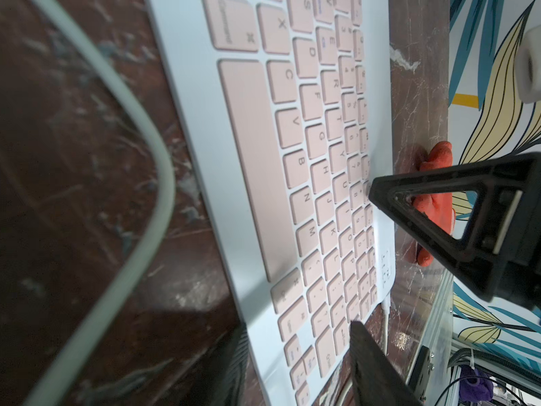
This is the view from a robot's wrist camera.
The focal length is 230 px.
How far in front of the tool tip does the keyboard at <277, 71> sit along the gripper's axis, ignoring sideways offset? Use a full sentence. The along-axis distance from the fingertips to the keyboard at <277, 71> works out to 44 millimeters.
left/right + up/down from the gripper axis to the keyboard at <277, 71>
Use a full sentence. Aligning the claw with the keyboard at <277, 71> in the gripper frame takes 9 millimeters left and 91 millimeters up.
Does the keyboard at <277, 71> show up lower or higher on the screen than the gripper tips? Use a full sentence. In the photo, the keyboard at <277, 71> appears higher than the gripper tips.
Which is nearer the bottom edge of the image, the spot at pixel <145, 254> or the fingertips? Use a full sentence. The fingertips are closer to the bottom edge than the spot at pixel <145, 254>.
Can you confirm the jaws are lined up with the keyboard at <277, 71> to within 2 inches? no
